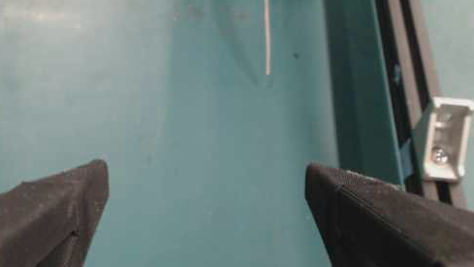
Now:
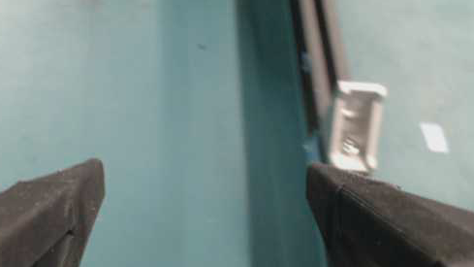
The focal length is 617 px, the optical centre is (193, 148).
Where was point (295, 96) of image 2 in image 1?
[383, 104]
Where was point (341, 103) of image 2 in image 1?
[433, 116]
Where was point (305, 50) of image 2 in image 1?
[396, 62]
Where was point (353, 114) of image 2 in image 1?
[443, 125]
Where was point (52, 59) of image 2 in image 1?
[159, 68]
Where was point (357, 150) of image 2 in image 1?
[446, 159]
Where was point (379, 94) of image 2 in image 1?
[469, 108]
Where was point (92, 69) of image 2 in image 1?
[195, 77]
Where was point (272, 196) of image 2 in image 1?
hidden
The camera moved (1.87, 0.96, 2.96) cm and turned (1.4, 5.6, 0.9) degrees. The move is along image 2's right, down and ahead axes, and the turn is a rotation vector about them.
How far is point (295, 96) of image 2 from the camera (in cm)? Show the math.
Same point in image 1: (383, 104)
Lens distortion: small
Corrected for the turn = (383, 104) rotated by (-1.4, -5.6, -0.9) degrees = (318, 118)
Disparity in x = 318 - 295 = 23 px
Pixels from centre = 318 - 193 = 125 px
Depth = (focal length * move right - pixels from centre * move ahead) / disparity = (617 * 1.87 - 125 * 2.96) / 23 = (1153.79 - 370) / 23 = 783.79 / 23 = 34.1 cm
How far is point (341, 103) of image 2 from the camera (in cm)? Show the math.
Same point in image 1: (433, 116)
Lens distortion: small
Corrected for the turn = (433, 116) rotated by (-1.4, -5.6, -0.9) degrees = (365, 129)
Disparity in y = 129 - 103 = 26 px
Pixels from centre = 129 - 148 = -19 px
Depth = (focal length * move down - pixels from centre * move ahead) / disparity = (617 * 0.96 - (-19) * 2.96) / 26 = (592.32 - (-56.24)) / 26 = 648.56 / 26 = 24.9 cm
